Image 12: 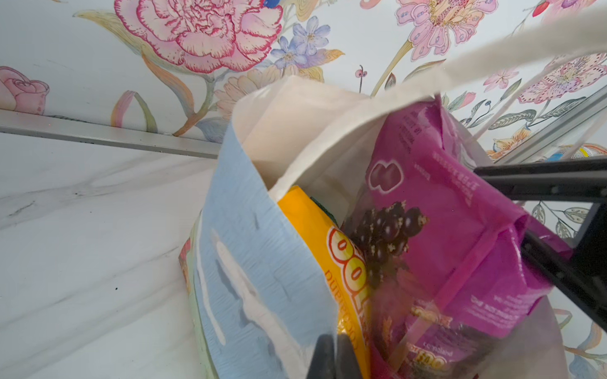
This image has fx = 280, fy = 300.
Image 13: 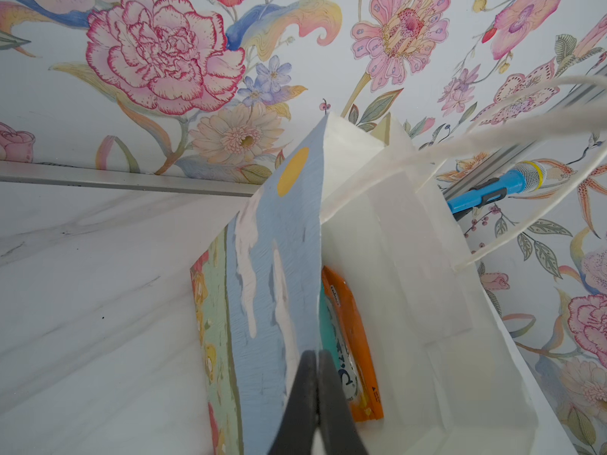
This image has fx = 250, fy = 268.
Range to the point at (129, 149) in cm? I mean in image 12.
37.2 cm
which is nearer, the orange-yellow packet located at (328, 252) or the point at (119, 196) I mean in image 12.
The orange-yellow packet located at (328, 252)
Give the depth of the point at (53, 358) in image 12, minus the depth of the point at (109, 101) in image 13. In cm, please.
-6.5 cm
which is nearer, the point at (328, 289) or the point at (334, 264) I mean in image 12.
The point at (328, 289)
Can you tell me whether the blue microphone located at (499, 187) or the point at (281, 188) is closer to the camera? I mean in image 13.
The point at (281, 188)
